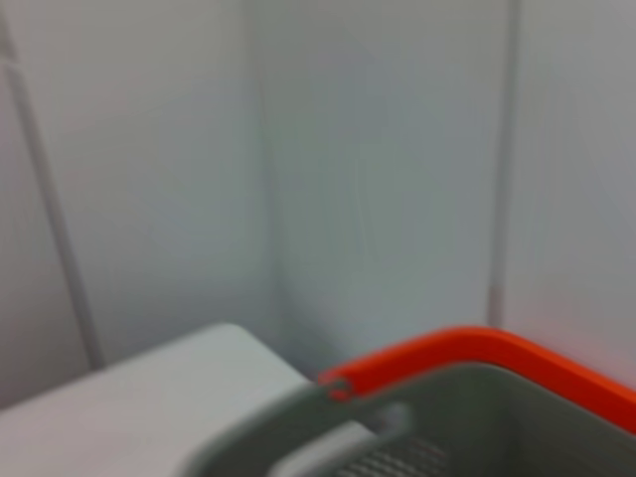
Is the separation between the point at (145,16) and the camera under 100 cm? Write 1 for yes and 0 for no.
1
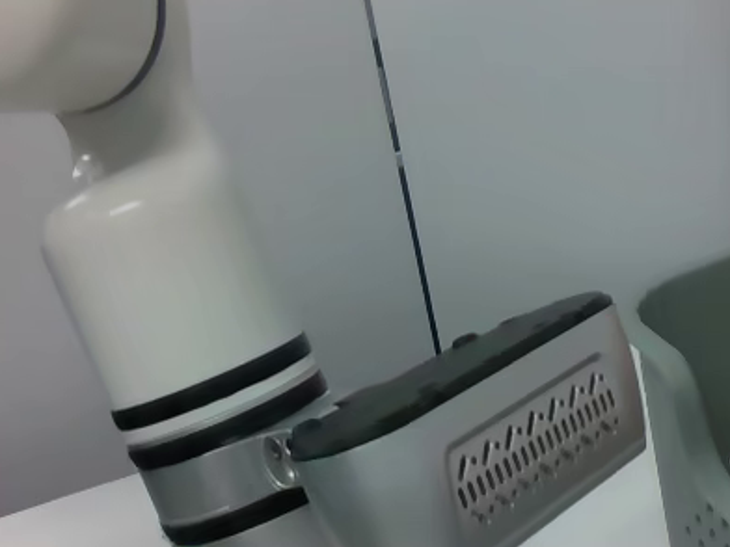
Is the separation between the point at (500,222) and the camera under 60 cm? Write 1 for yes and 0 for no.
0
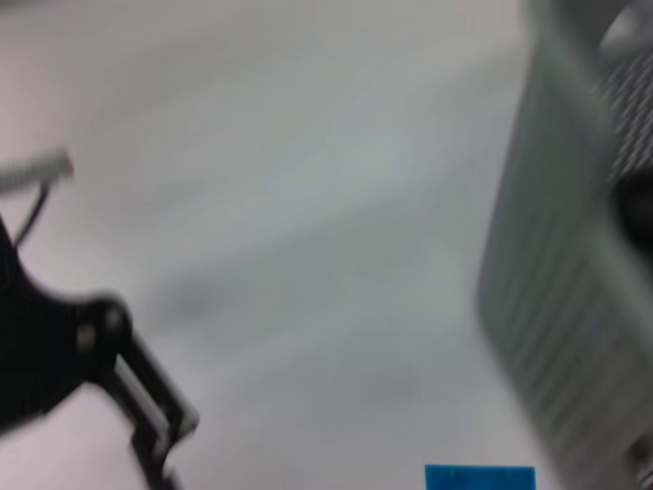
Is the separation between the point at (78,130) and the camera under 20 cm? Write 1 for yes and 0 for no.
0
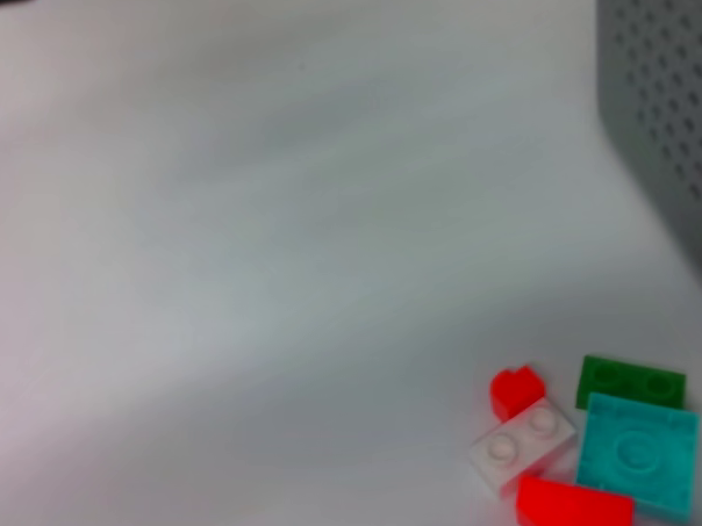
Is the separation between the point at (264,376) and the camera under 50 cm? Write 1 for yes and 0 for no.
1
